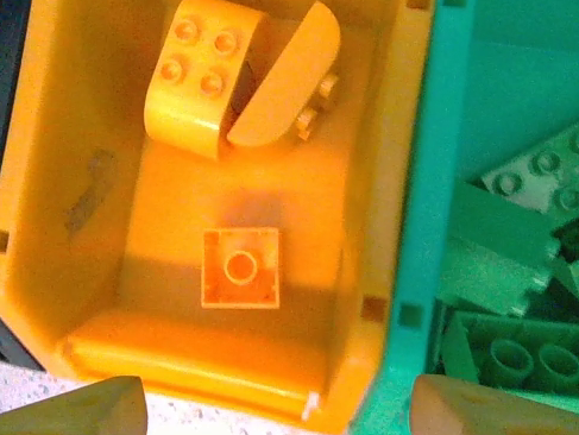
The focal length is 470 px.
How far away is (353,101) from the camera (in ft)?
0.684

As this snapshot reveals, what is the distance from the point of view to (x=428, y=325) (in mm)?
127

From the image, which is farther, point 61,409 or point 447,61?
point 447,61

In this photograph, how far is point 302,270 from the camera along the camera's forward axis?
8.13 inches

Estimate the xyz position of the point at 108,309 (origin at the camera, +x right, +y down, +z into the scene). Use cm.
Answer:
(-8.1, 4.1, 20.3)

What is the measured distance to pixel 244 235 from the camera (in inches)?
7.43

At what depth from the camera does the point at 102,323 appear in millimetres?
187

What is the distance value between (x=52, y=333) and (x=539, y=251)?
0.171 metres

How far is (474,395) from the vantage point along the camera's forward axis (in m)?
0.080

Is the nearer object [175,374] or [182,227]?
[175,374]

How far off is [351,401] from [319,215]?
0.278 feet

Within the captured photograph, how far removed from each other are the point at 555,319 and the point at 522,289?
1.70 inches

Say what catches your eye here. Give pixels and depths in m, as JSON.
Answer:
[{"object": "green bin", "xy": [429, 115], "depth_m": 0.130}, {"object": "yellow bin", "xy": [19, 175], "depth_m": 0.138}]

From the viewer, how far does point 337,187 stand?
207mm

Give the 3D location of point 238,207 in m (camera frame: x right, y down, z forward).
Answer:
(-0.023, -0.004, 0.210)

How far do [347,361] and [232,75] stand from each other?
0.109 meters

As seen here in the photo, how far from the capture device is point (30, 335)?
15.6 cm

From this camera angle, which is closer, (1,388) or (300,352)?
(300,352)
